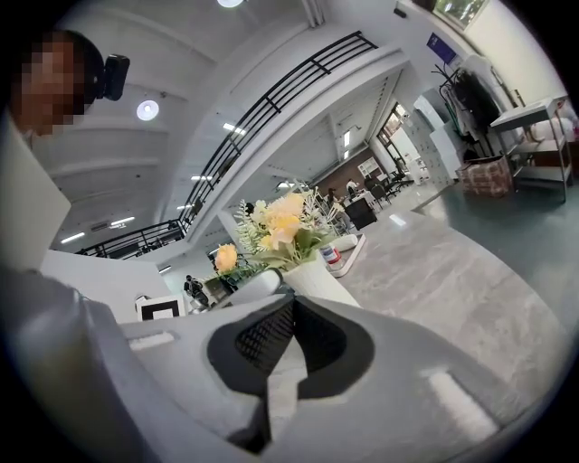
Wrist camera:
Which is nearest the camera out of the point at column 260, row 215 and the point at column 193, row 203? Answer in JSON.
Answer:
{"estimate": "point at column 260, row 215"}
What is the direct line distance between the point at column 215, row 216 and the point at column 225, row 107? Measure in m. Answer in JSON.
Answer:
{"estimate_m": 3.38}
distance from camera to the point at column 210, row 191? Measure in m. Answer in JSON.
Answer:
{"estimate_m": 3.97}
Estimate depth: the point at column 215, row 216. Measure in m. Answer in JSON.
Answer:
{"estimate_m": 3.90}
Estimate depth: the point at column 295, row 266. Measure in m. Answer in JSON.
Answer:
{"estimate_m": 0.21}
